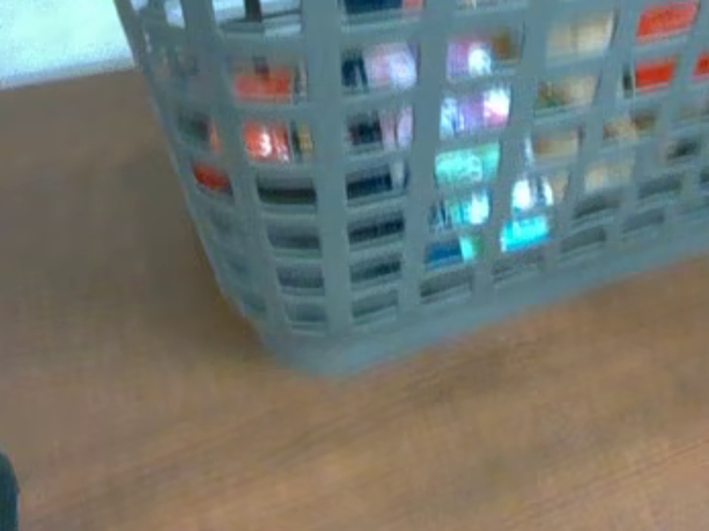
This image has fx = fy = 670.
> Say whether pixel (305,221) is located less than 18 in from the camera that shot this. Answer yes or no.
Yes.
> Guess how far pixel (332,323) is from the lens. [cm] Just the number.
28.1
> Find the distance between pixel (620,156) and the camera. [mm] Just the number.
266
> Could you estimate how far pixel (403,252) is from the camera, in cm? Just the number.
25.9
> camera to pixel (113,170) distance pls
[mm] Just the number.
456
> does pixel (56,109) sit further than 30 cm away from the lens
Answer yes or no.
Yes.
